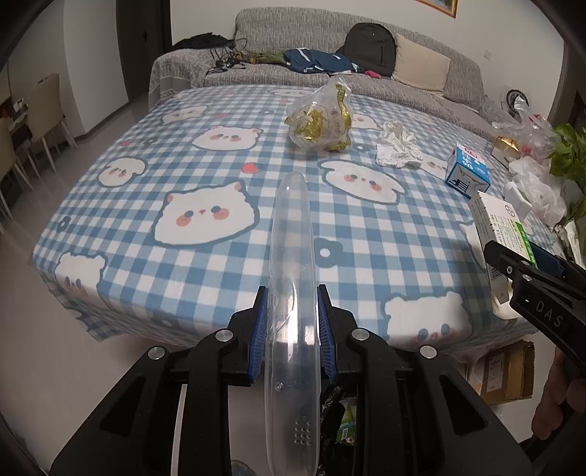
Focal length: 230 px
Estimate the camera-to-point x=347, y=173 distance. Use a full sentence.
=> The distance from the camera to point x=347, y=173 is 25.7 cm.
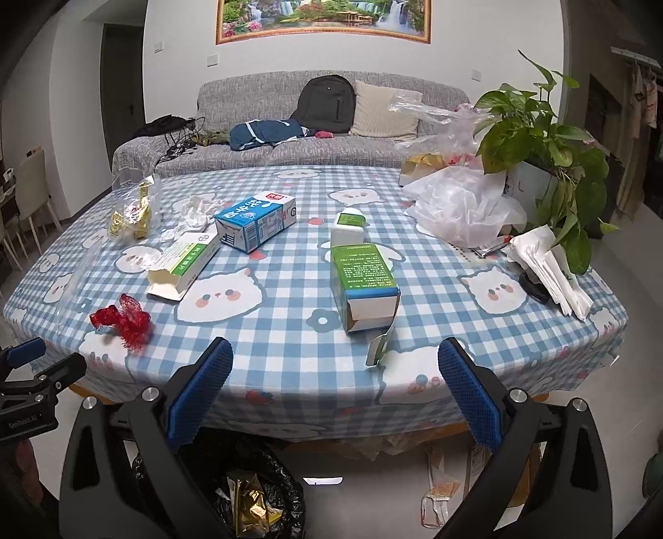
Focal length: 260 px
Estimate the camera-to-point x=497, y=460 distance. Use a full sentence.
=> The distance from the camera to point x=497, y=460 is 4.0 cm.
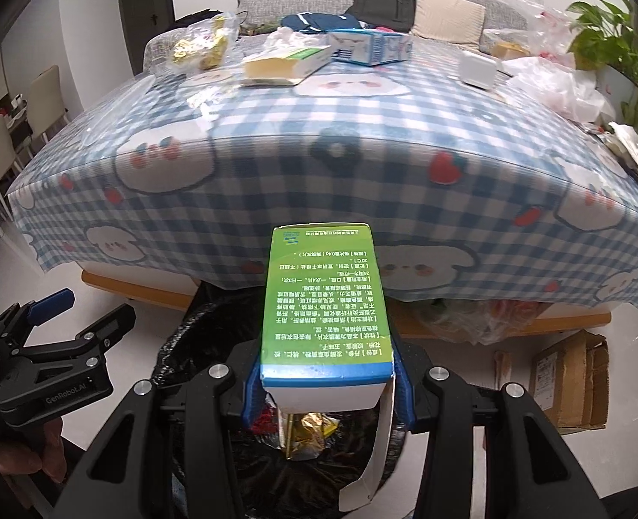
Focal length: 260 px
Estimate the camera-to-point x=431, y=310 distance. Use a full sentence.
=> The distance from the camera to point x=431, y=310 is 33.8 cm.
